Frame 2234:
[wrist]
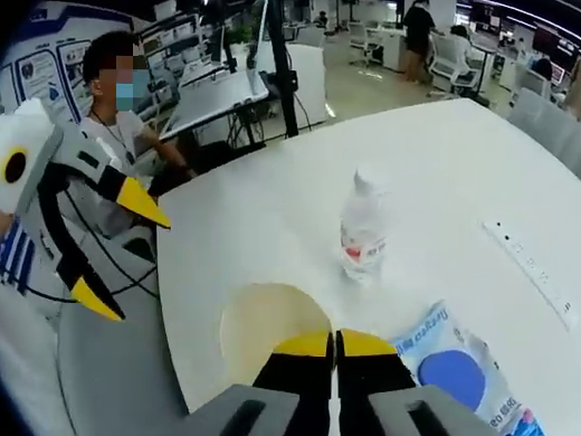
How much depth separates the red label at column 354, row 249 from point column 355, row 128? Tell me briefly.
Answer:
Around 33.6cm deeper.
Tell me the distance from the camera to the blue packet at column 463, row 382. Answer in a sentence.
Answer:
The camera is 17.6cm from the blue packet at column 463, row 382.
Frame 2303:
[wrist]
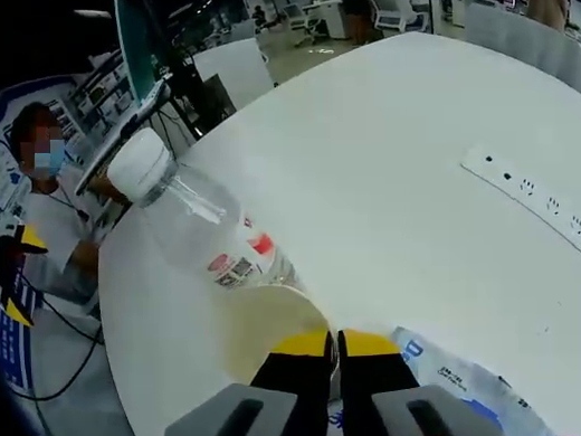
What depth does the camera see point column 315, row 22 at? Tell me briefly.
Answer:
It's about 317.6cm away.
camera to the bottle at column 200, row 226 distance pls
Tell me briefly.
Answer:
Maybe 11.7cm.
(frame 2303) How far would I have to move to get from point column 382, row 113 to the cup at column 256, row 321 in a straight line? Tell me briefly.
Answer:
Estimated: 33.4cm.
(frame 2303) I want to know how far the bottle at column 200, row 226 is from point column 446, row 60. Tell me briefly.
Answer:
Roughly 62.0cm in a straight line.
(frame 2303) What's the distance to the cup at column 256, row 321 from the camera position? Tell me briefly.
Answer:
The camera is 12.4cm from the cup at column 256, row 321.
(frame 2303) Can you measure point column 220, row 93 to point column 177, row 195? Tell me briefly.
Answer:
approx 191.0cm
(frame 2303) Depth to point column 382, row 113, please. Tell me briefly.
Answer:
The depth is 31.8cm.
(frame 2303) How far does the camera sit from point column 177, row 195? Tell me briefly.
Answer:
Roughly 10.7cm from the viewpoint.
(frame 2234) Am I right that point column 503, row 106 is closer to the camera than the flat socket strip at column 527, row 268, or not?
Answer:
no
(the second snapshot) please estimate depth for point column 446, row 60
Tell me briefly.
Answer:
About 38.0cm from the camera.
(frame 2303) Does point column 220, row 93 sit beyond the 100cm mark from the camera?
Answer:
yes
